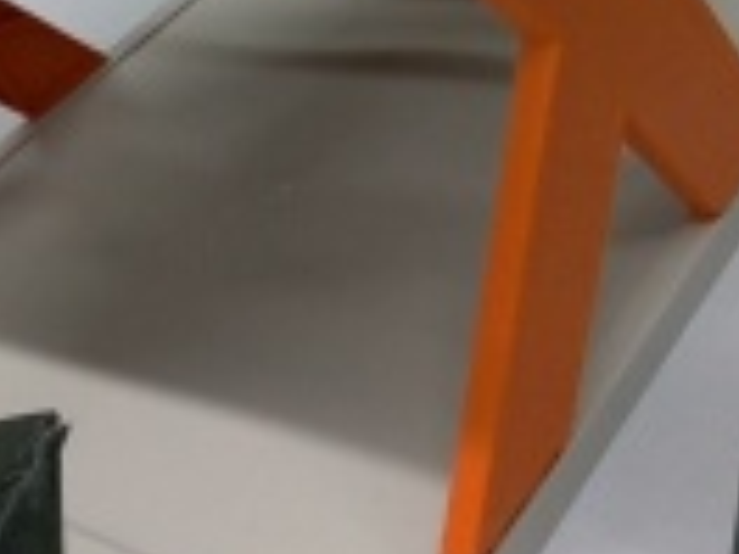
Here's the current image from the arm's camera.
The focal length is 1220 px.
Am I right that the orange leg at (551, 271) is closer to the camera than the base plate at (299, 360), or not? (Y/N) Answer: Y
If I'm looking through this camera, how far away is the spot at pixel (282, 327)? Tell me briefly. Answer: Seen from the camera, the spot at pixel (282, 327) lies at a depth of 294 millimeters.
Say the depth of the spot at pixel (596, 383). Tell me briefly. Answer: The distance between the lens and the spot at pixel (596, 383) is 250 millimeters.
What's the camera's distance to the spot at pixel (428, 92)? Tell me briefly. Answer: Seen from the camera, the spot at pixel (428, 92) lies at a depth of 362 millimeters.
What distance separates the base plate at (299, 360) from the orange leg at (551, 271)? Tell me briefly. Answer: distance from the base plate at (299, 360) to the orange leg at (551, 271) is roughly 87 millimeters
